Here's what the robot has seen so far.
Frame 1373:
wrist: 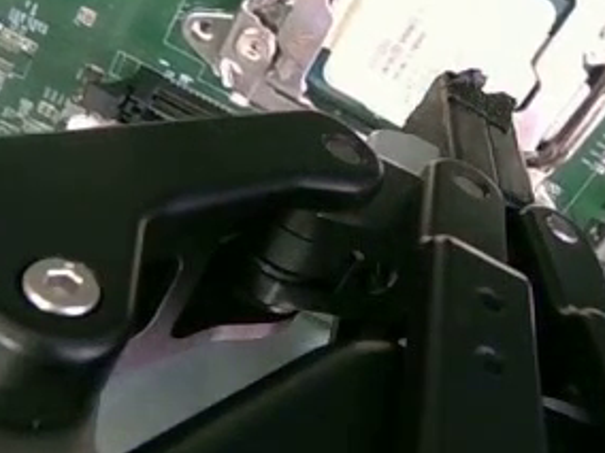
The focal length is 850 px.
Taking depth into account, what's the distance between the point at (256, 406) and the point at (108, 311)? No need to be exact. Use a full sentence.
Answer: The distance separating the point at (256, 406) and the point at (108, 311) is roughly 15 millimetres.
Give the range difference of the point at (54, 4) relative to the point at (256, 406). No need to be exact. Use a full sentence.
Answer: The extra depth of the point at (54, 4) over the point at (256, 406) is 125 millimetres.
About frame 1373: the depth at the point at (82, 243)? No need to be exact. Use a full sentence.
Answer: The point at (82, 243) is at a depth of 80 millimetres.
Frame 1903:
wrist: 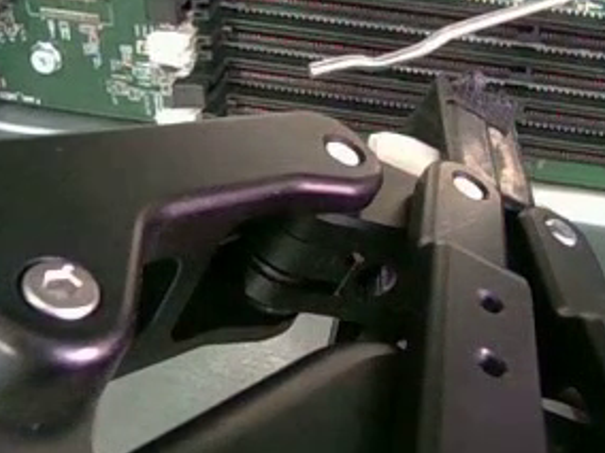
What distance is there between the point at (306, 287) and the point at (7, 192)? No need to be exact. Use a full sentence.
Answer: The distance from the point at (306, 287) to the point at (7, 192) is 42 millimetres.
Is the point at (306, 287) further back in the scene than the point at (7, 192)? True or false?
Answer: True
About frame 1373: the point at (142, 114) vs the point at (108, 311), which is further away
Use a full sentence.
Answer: Of the point at (142, 114) and the point at (108, 311), the more distant from the viewpoint is the point at (142, 114).
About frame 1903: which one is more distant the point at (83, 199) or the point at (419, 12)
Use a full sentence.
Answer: Looking at the point at (83, 199) and the point at (419, 12), the one further back is the point at (419, 12).
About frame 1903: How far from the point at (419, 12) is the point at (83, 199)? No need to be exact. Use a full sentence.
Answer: The distance from the point at (83, 199) to the point at (419, 12) is 117 millimetres.
